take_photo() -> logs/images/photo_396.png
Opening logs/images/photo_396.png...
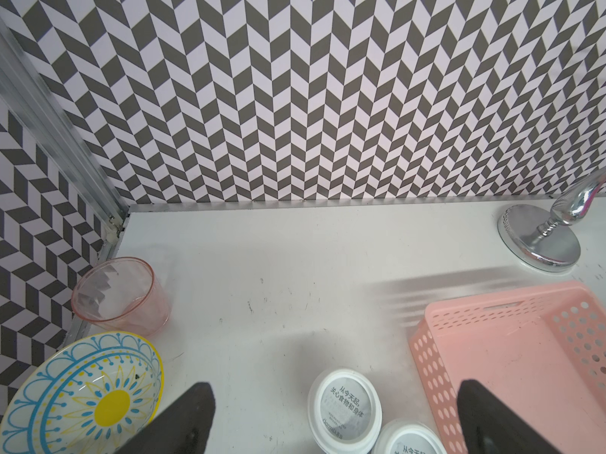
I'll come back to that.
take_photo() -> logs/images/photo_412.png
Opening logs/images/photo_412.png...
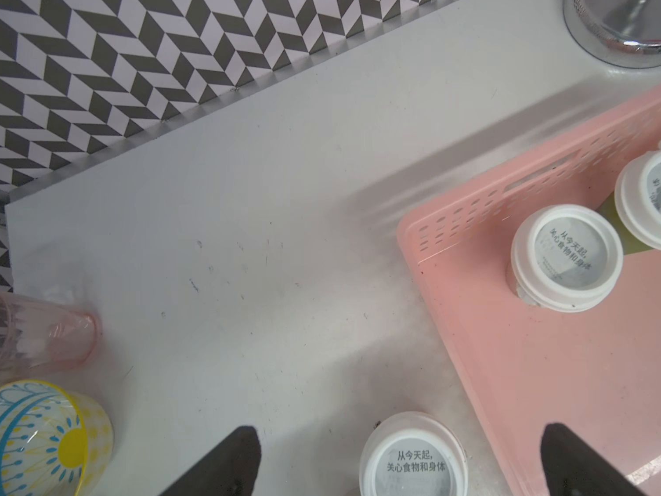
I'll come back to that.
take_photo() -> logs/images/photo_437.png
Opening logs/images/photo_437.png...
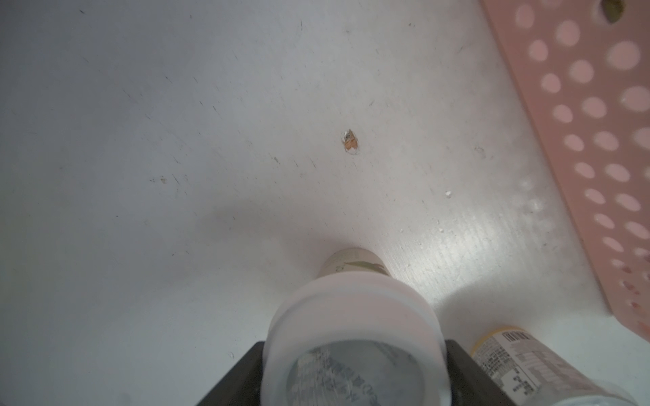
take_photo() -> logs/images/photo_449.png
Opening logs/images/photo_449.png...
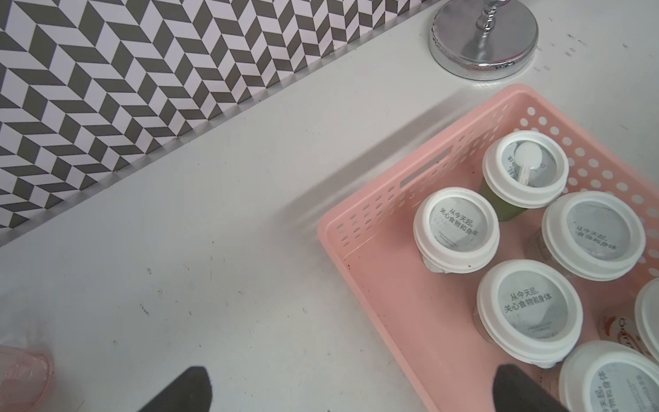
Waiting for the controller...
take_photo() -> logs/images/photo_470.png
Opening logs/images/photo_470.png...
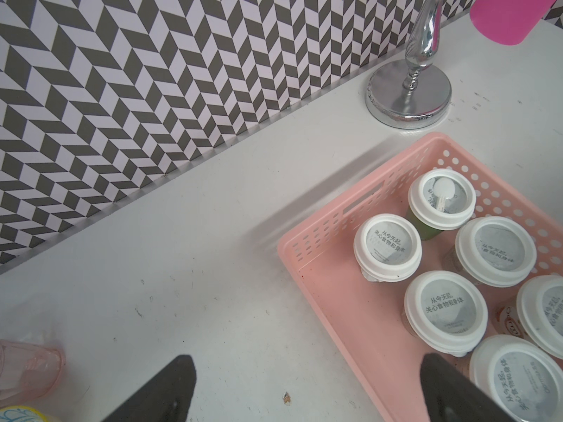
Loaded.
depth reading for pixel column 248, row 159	42.9 cm
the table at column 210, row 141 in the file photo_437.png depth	13.2 cm
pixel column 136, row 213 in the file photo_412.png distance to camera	38.0 cm
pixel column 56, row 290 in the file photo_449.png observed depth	35.8 cm
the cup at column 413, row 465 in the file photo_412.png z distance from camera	18.1 cm
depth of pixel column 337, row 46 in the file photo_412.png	37.7 cm
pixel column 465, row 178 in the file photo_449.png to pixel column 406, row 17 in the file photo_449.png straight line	30.1 cm
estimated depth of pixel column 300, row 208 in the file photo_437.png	14.1 cm
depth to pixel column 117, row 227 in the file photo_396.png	46.3 cm
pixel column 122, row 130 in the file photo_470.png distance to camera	37.2 cm
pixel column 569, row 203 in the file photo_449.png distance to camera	25.7 cm
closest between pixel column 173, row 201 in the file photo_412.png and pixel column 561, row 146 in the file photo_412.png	pixel column 561, row 146 in the file photo_412.png
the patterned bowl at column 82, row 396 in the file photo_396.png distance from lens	27.1 cm
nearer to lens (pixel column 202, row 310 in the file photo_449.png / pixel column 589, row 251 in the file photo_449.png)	pixel column 589, row 251 in the file photo_449.png
